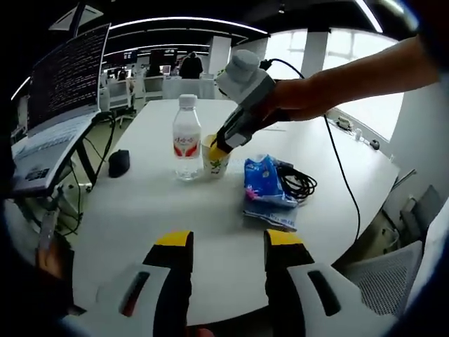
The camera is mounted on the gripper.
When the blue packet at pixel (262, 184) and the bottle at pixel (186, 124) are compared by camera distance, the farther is the blue packet.
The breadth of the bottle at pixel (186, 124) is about 1.9 inches.
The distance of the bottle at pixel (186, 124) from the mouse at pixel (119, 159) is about 8.0 inches.
